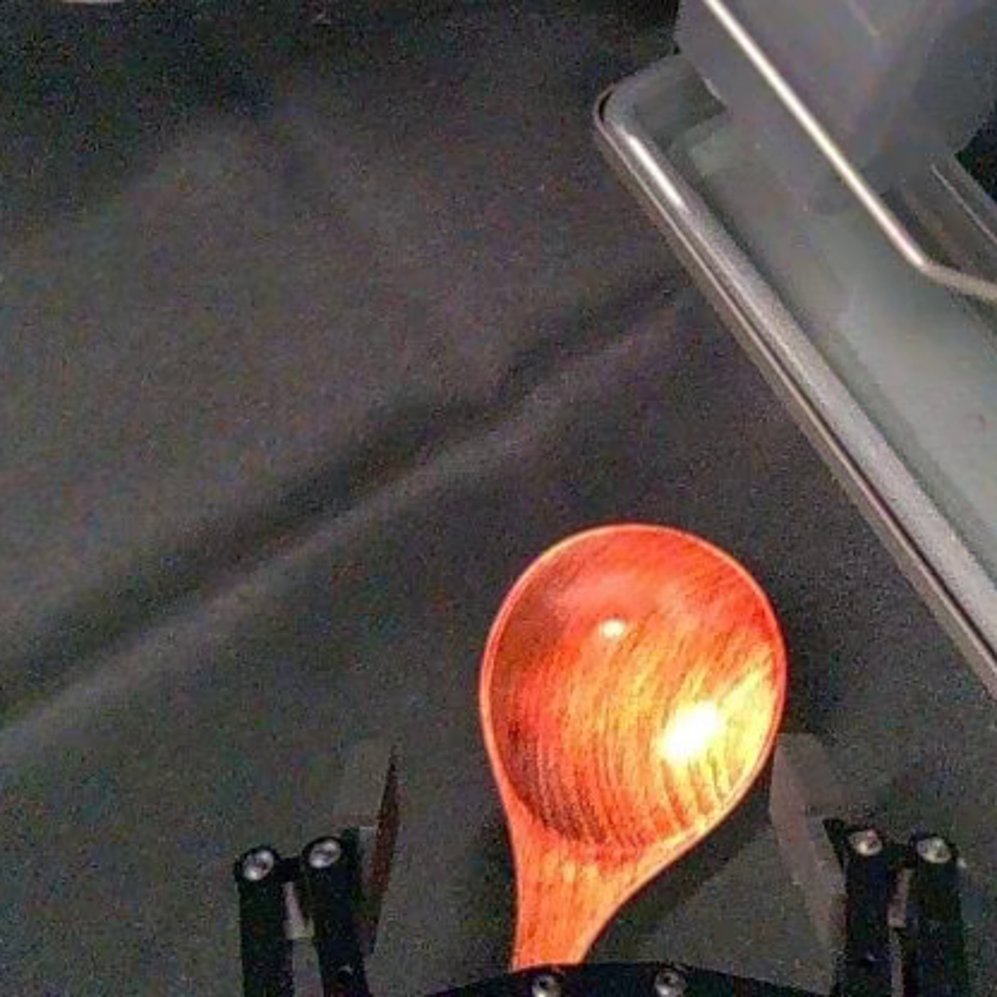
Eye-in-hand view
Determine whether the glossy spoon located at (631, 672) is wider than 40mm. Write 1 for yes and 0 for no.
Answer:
1
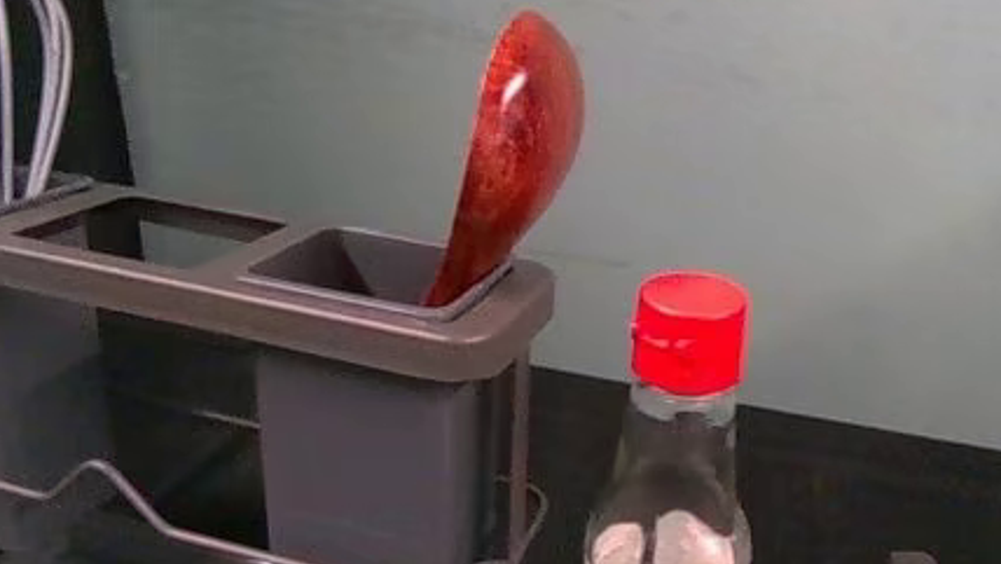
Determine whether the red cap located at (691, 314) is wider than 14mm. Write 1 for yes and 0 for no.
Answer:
1
